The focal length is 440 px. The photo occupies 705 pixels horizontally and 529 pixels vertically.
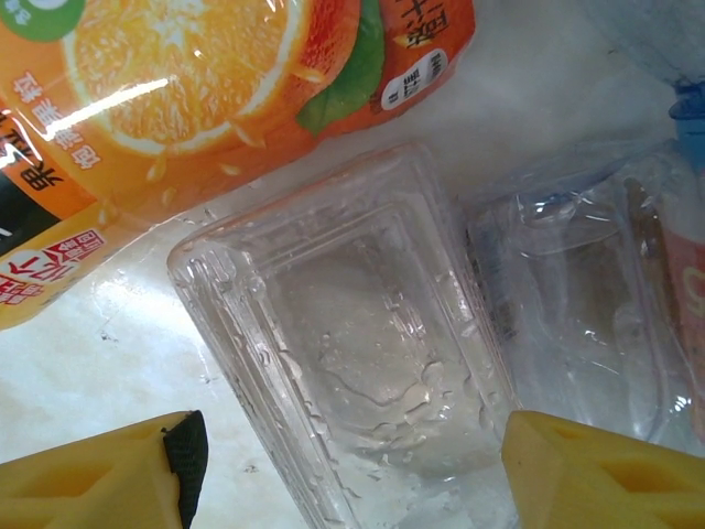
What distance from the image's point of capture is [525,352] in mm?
149

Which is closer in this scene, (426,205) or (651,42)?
(651,42)

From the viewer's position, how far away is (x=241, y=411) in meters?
0.149

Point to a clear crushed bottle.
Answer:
(353, 342)

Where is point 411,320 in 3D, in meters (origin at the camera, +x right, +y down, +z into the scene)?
(0.019, 0.017, 0.144)

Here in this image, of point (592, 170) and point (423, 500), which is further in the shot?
point (423, 500)

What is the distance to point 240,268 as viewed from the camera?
5.38 inches

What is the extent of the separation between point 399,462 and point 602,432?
3.65 inches

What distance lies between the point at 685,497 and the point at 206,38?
9.7 cm

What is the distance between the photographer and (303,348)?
144 millimetres

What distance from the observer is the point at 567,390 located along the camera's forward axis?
15.4cm

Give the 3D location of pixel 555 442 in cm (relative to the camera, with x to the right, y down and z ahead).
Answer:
(3.5, 3.0, 7.4)

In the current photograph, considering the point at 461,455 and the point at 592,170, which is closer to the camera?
the point at 592,170

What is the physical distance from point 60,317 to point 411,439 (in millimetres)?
124

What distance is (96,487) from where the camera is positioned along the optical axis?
0.062 metres

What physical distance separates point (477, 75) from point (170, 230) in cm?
10.3

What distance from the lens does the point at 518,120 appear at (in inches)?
5.13

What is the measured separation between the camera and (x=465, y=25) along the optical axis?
0.078m
